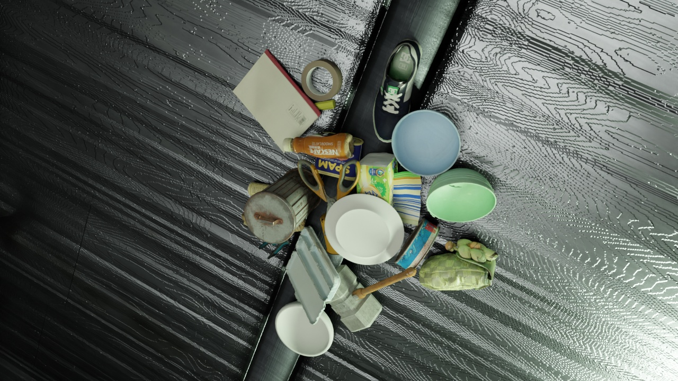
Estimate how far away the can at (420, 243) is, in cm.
115.9
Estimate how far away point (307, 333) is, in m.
1.37
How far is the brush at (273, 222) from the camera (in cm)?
131.9
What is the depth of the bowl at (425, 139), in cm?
108.6
